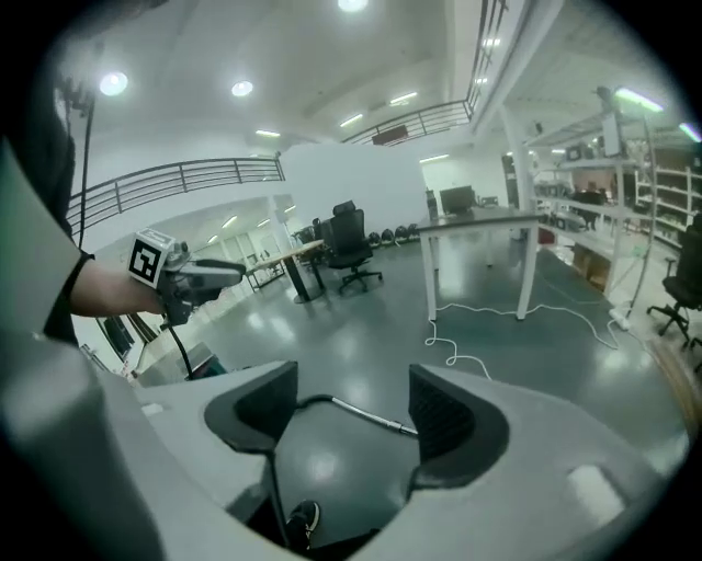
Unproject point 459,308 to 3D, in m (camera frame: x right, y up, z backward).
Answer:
(0.940, -0.244, -1.319)

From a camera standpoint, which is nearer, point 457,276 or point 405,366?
point 405,366

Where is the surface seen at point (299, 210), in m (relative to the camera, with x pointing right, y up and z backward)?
(-1.698, 2.227, -4.857)

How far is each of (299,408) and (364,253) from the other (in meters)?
1.809

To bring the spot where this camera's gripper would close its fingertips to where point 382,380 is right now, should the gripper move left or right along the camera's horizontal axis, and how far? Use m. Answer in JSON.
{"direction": "right", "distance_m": 0.190}

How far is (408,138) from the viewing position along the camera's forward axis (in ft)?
13.490

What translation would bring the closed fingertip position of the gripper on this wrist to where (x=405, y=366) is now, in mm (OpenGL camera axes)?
(350, -516, -893)

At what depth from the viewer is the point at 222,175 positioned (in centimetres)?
315.2

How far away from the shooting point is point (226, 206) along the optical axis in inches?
131.87

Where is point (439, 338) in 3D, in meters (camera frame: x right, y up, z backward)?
(0.636, -0.424, -1.111)

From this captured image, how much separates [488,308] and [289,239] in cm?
506.2

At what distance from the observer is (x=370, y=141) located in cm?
479.5

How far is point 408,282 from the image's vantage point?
2.098m

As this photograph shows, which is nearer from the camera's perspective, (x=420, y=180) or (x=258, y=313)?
(x=258, y=313)

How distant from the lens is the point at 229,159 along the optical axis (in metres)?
3.155

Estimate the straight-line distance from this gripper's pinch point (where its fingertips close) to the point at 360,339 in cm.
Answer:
136.3

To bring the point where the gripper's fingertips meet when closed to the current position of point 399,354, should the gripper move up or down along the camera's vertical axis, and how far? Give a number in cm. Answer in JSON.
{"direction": "down", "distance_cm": 47.5}

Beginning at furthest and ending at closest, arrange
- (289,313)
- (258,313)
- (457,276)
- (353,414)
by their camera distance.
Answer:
(258,313) > (289,313) > (457,276) > (353,414)

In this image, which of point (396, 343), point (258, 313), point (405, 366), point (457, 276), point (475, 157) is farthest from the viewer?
point (475, 157)

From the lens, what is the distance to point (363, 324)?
1564 millimetres

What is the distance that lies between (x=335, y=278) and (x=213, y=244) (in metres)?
7.409

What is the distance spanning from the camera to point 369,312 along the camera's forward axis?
5.673 feet

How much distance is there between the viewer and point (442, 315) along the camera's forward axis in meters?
1.321

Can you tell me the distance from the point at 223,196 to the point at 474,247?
5506mm

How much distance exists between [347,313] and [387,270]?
1209 mm

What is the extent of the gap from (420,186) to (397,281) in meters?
2.714
